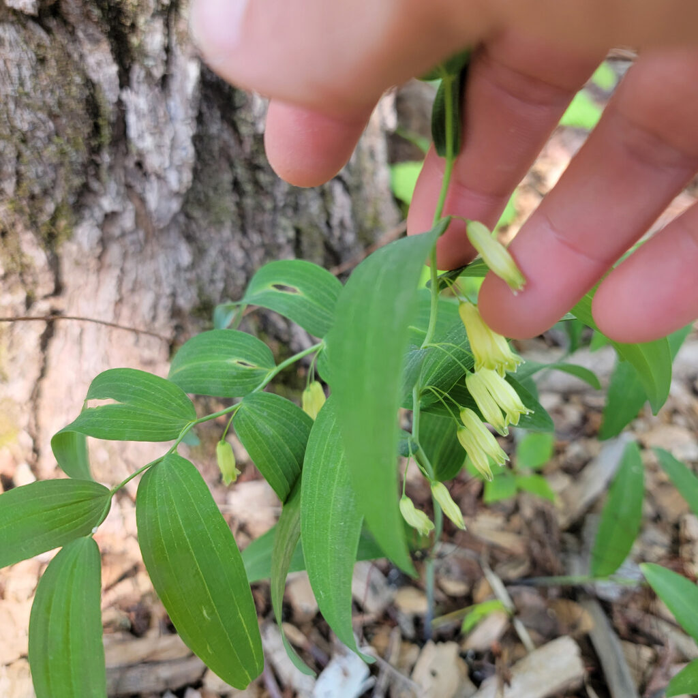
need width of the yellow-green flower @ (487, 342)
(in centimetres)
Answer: I'd put it at 0.9 centimetres.
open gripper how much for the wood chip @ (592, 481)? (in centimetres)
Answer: The wood chip @ (592, 481): about 1.5 centimetres.
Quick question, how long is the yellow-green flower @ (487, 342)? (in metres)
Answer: close to 0.022 metres
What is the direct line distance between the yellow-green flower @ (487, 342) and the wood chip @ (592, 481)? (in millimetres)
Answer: It comes to 201 millimetres.
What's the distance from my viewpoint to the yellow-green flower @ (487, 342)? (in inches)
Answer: Roughly 7.8 inches from the viewpoint.
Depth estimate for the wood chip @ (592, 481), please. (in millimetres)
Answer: The wood chip @ (592, 481) sits about 368 millimetres away.
